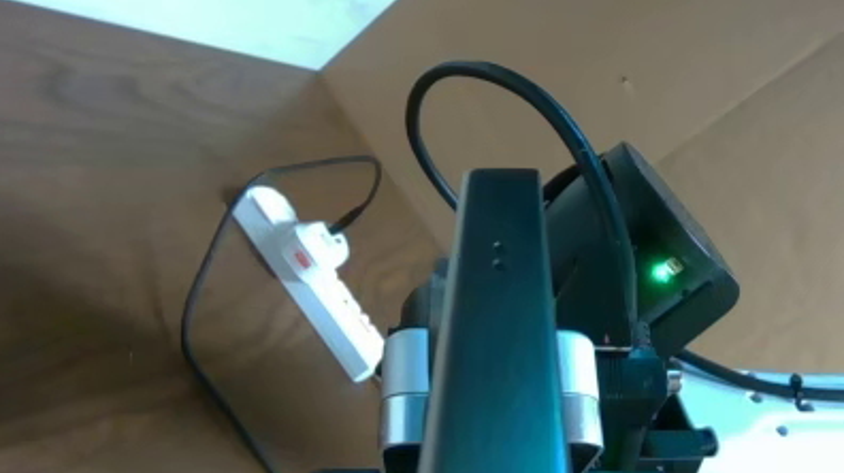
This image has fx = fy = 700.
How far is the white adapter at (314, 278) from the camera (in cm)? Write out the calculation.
Physical size ≈ 6.7 cm
Edge pixels: (292, 295), (349, 253)
Apparent size = √((349 - 292)² + (295 - 253)²) = 71 px
Distance from the camera = focal length × physical size / apparent size = 700 × 6.7 / 71 = 66.1 cm
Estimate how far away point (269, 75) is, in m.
0.92
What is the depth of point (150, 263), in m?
0.52
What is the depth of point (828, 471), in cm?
30.2
